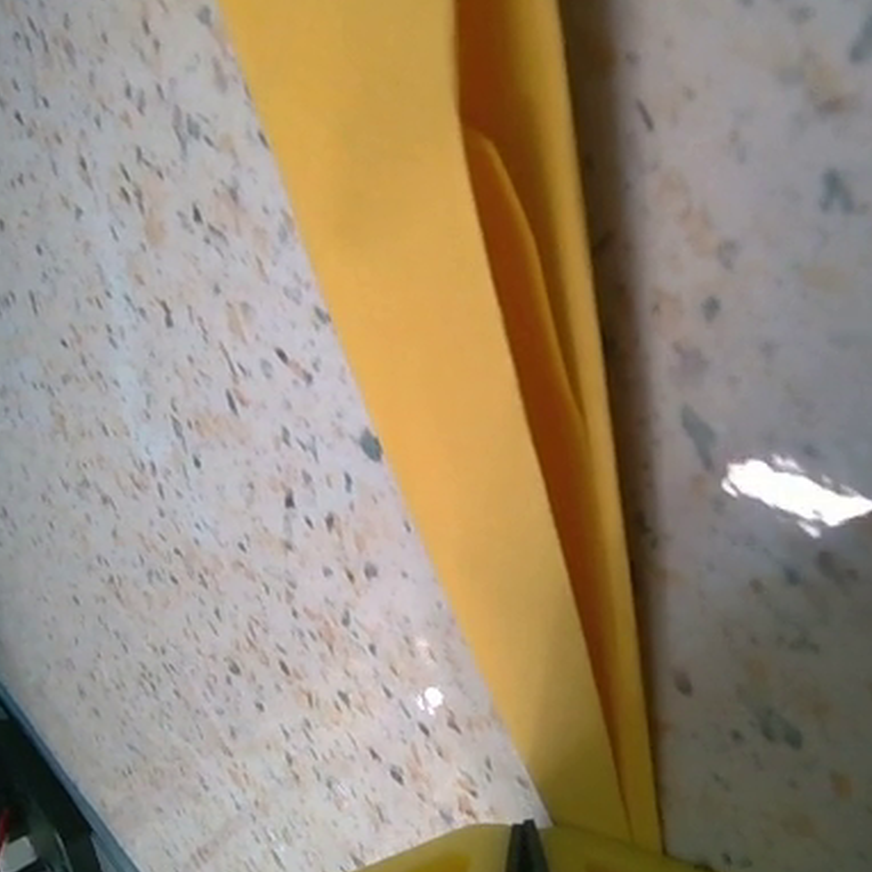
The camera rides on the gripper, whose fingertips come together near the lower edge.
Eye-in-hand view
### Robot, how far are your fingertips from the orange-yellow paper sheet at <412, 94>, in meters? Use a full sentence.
The distance from the fingertips to the orange-yellow paper sheet at <412, 94> is 0.073m.

